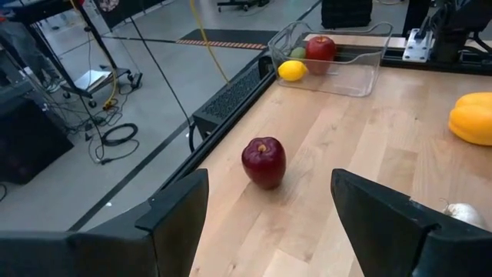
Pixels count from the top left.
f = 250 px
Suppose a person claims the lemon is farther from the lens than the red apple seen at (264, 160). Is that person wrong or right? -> right
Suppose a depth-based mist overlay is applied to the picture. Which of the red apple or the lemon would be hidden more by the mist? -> the lemon
